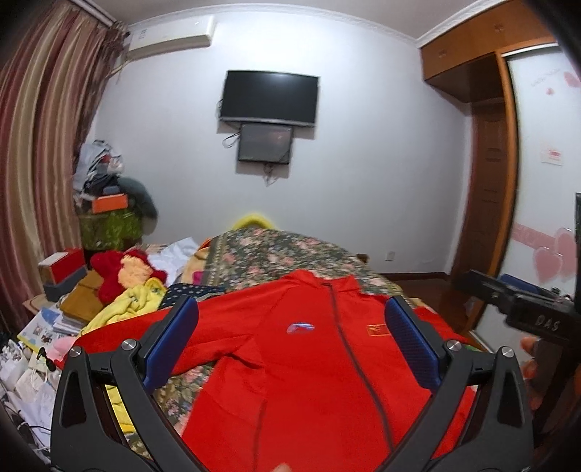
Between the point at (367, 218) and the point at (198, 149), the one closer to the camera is the point at (198, 149).
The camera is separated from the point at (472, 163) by 6 feet.
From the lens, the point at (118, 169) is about 4 feet away.
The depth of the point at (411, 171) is 6 feet.
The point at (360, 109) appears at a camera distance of 5 feet.
